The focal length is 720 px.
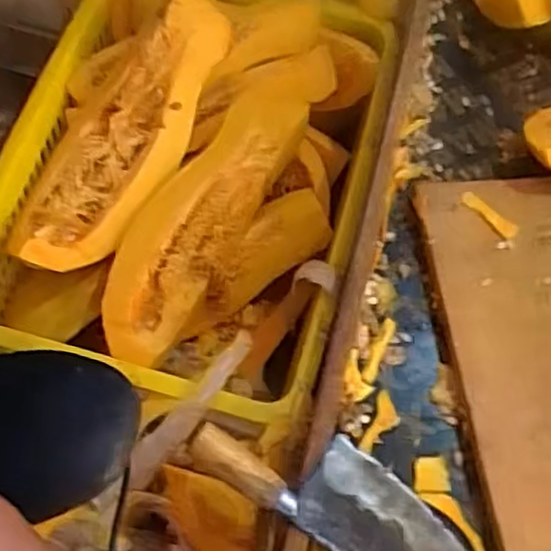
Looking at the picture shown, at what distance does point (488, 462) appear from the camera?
2.107 feet

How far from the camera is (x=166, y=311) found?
747 mm

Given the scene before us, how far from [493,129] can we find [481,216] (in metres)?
0.136

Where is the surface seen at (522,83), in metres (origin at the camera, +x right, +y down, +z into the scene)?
(0.293, -0.228, 0.856)

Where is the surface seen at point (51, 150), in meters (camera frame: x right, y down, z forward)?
(-0.251, -0.140, 0.813)

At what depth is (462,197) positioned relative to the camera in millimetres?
743

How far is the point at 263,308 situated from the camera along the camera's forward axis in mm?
836

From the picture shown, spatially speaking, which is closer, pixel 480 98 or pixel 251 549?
pixel 251 549

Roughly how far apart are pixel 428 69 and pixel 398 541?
518 mm

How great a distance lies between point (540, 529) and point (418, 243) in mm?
292

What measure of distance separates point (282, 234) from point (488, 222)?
219 millimetres

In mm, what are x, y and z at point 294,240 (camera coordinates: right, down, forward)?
(20, -38, 789)

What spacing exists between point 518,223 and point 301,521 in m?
0.380

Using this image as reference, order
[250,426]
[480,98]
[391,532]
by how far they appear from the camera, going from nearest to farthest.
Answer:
[391,532]
[250,426]
[480,98]

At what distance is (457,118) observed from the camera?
0.818 meters

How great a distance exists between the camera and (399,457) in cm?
64.3

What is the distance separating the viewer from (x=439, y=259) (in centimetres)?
71.5

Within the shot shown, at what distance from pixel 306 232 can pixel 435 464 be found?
283 mm

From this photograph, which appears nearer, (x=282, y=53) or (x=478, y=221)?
(x=478, y=221)

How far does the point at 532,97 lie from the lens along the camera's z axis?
845 millimetres

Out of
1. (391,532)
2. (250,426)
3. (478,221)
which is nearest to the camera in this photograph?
(391,532)

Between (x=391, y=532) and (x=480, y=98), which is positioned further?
(x=480, y=98)

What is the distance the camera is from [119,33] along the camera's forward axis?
0.884 metres
